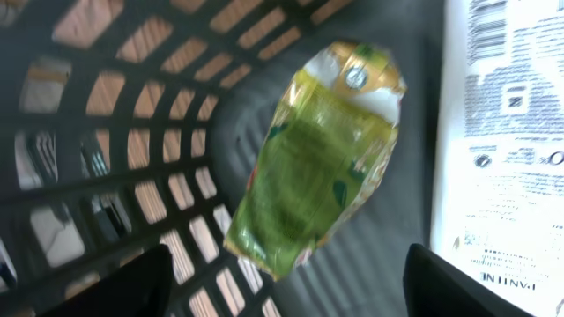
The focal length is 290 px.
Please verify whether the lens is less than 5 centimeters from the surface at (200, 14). No
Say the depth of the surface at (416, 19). Approximately 16.5 centimeters
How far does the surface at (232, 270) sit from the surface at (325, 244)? Approximately 6.5 centimeters
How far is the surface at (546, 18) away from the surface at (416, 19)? Approximately 5.8 centimeters
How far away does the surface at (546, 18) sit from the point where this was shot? Approximately 13.6 centimeters
